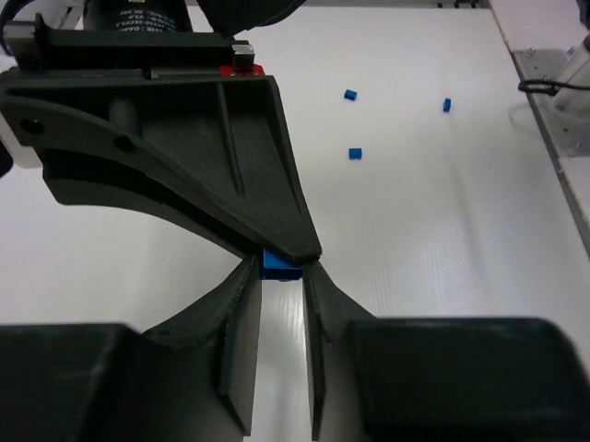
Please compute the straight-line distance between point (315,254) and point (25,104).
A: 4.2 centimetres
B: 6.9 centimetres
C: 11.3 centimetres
C: 11.3 centimetres
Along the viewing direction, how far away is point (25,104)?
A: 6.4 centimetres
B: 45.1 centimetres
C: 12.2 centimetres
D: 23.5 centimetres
C: 12.2 centimetres
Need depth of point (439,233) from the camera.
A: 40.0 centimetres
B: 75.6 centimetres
A: 40.0 centimetres
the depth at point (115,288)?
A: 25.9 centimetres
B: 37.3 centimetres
B: 37.3 centimetres
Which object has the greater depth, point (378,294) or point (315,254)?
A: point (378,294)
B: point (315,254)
A: point (378,294)
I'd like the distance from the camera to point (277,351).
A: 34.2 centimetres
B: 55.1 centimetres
A: 34.2 centimetres
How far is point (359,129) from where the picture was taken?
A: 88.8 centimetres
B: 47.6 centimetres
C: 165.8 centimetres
B: 47.6 centimetres
